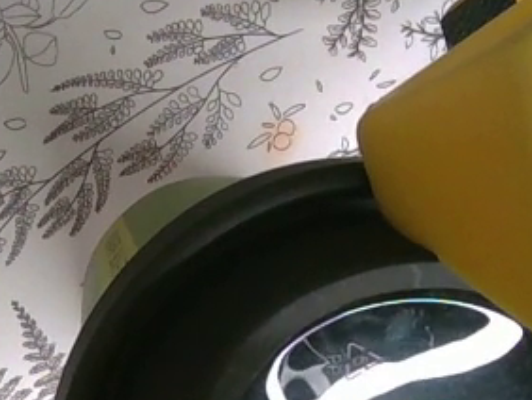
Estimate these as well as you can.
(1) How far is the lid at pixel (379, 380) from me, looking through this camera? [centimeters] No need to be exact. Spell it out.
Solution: ten centimetres
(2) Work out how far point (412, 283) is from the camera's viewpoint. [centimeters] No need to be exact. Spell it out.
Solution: nine centimetres
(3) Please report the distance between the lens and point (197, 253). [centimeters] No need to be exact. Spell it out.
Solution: nine centimetres
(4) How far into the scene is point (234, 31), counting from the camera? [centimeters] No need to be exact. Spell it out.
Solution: twenty centimetres
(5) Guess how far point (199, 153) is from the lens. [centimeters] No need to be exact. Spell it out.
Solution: twenty centimetres
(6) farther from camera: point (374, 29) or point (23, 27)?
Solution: point (374, 29)
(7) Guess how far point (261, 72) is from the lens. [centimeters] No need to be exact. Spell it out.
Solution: twenty-one centimetres
